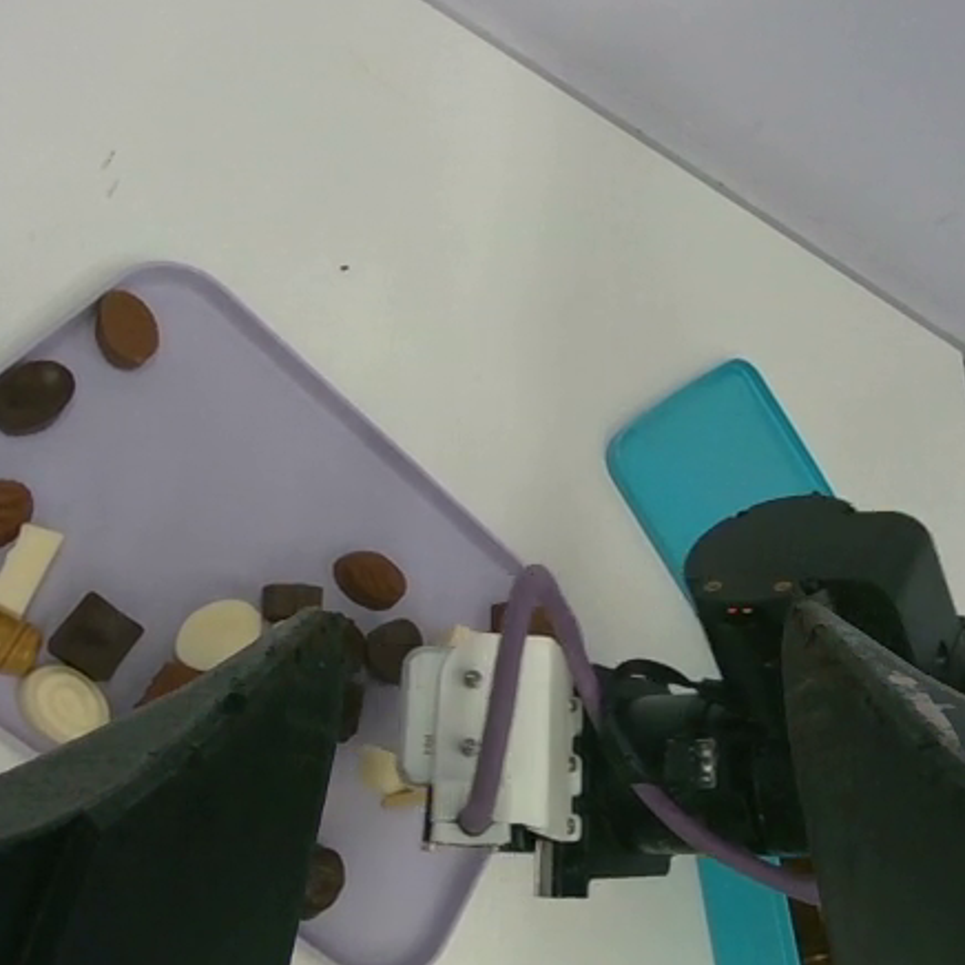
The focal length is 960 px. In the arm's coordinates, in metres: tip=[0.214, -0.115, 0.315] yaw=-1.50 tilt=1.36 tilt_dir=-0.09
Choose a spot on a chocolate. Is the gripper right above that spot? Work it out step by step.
Chocolate: pixel (91, 642)
Where the gripper would land: (98, 815)
Gap right in the image ≈ -0.018 m
Gap up in the image ≈ 0.062 m
Image right, in the arm's axes = (cos(yaw), sin(yaw)) = (cos(-1.50), sin(-1.50)) = (0.071, -0.997)
Image up, in the arm's axes = (-sin(yaw), cos(yaw)) = (0.997, 0.071)
Move = gap right × image right + gap up × image up = -0.018 × (0.071, -0.997) + 0.062 × (0.997, 0.071) = (0.061, 0.022) m
Target = tip + move = (0.214, -0.115) + (0.061, 0.022) = (0.275, -0.093) m
Distance to move = √(0.061² + 0.022²) = 0.065 m
Lined up (within 0.02 m)? 0.065 ≥ 0.02, so no
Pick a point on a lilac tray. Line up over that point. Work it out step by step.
Lilac tray: pixel (215, 476)
Where the gripper would land: (98, 815)
Gap right in the image ≈ 0.023 m
Gap up in the image ≈ 0.153 m
Image right, in the arm's axes = (cos(yaw), sin(yaw)) = (cos(-1.50), sin(-1.50)) = (0.071, -0.997)
Image up, in the arm's axes = (-sin(yaw), cos(yaw)) = (0.997, 0.071)
Move = gap right × image right + gap up × image up = 0.023 × (0.071, -0.997) + 0.153 × (0.997, 0.071) = (0.154, -0.012) m
Target = tip + move = (0.214, -0.115) + (0.154, -0.012) = (0.368, -0.127) m
Distance to move = √(0.154² + (-0.012)²) = 0.154 m
Lined up already (within 0.02 m)? 0.154 ≥ 0.02, so no
